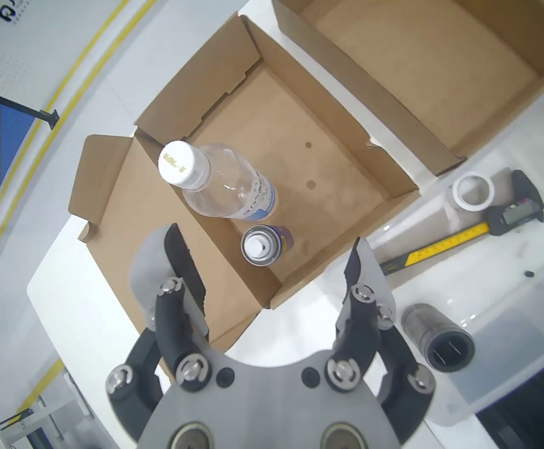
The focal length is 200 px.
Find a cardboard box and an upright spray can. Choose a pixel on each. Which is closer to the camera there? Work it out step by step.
Cardboard box: at (297, 127), depth ≈ 29.4 cm
Upright spray can: at (261, 251), depth ≈ 19.8 cm
Compare the depths: 19.8 < 29.4
Closer: upright spray can
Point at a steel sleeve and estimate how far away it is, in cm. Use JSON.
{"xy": [437, 338], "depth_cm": 19.5}
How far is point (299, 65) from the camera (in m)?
0.228
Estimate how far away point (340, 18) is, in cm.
27.3
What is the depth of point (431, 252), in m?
0.249
